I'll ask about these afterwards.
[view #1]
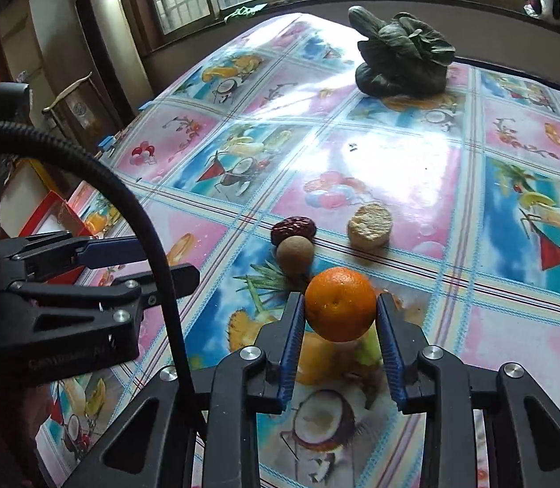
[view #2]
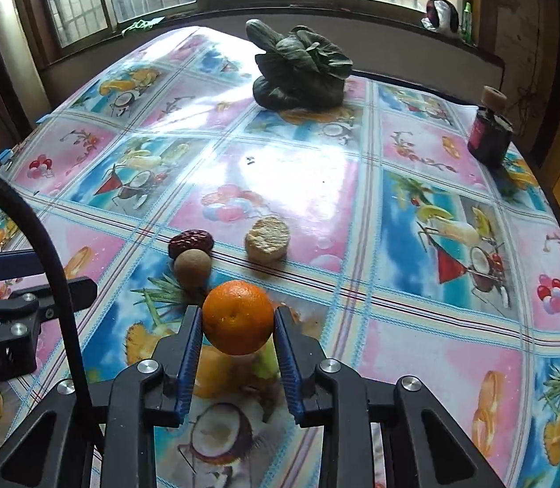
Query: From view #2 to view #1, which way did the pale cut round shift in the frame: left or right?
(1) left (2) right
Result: 2
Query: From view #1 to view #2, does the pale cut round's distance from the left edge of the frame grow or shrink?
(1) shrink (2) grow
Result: 1
